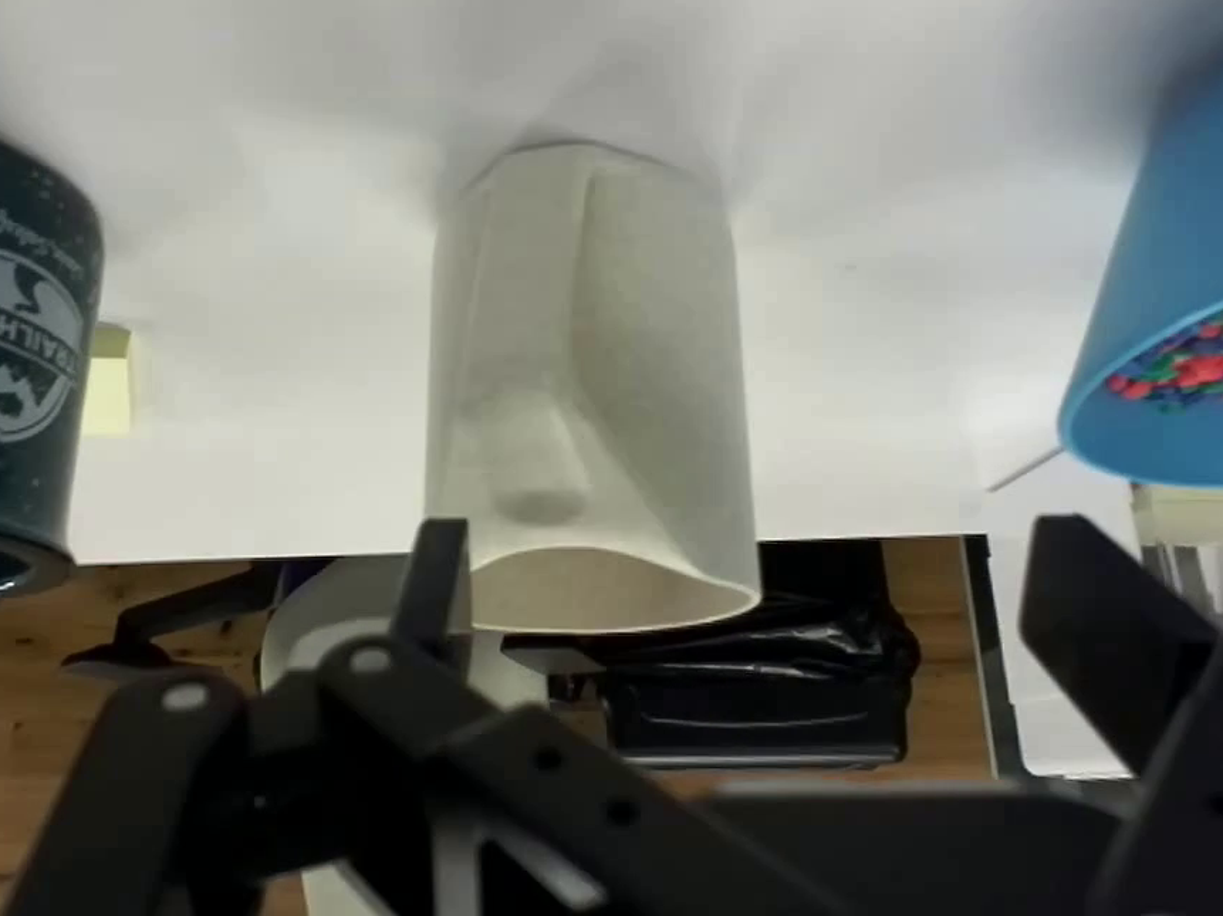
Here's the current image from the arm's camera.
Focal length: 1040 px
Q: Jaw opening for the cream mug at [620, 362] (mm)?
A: 72 mm
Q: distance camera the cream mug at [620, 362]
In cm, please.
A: 20.5 cm
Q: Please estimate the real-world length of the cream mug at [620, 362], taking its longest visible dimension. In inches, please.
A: 5.0 in
